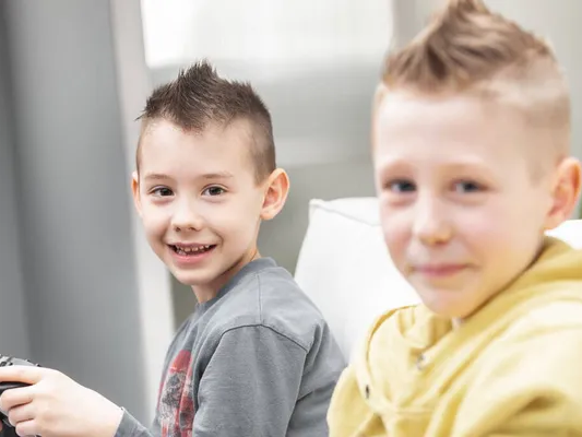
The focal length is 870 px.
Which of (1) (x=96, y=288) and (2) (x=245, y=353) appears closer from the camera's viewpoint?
(2) (x=245, y=353)

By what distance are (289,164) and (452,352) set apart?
4.30 feet

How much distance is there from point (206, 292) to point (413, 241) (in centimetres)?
65

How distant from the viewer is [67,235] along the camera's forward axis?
7.04ft

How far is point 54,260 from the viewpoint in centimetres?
218

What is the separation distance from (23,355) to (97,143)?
64 centimetres

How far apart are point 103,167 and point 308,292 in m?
0.85

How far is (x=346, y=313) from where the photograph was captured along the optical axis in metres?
1.21

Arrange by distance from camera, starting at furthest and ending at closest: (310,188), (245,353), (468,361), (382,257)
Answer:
(310,188), (382,257), (245,353), (468,361)

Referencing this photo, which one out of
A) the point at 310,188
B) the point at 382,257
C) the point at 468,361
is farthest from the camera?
the point at 310,188

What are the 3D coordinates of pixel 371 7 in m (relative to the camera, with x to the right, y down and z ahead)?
(0.18, -0.47, 1.93)

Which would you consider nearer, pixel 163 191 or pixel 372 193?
pixel 163 191

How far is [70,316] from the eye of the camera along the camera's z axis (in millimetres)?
2187

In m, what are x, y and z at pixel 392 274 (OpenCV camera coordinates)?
(0.13, 0.07, 1.15)

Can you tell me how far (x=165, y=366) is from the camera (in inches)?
46.7

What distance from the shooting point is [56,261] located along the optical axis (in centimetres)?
218

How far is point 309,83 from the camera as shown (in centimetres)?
193

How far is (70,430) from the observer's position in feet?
3.26

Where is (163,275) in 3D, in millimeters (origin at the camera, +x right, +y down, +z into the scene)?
(-294, 132, 2004)

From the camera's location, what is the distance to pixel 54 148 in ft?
6.98

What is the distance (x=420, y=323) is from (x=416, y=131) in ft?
0.56

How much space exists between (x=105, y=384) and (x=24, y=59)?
0.82 m
